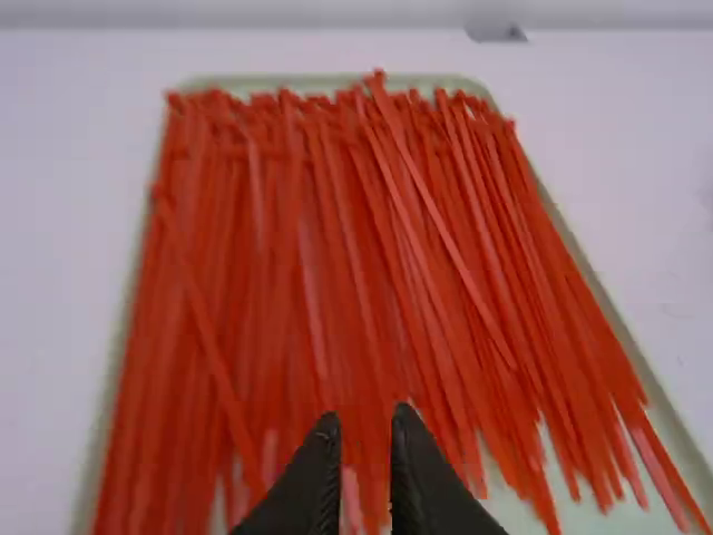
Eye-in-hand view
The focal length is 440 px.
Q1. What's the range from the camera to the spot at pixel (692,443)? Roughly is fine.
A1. 8 in

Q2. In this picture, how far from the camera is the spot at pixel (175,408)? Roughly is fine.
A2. 8 in

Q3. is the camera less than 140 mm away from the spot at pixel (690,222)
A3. no

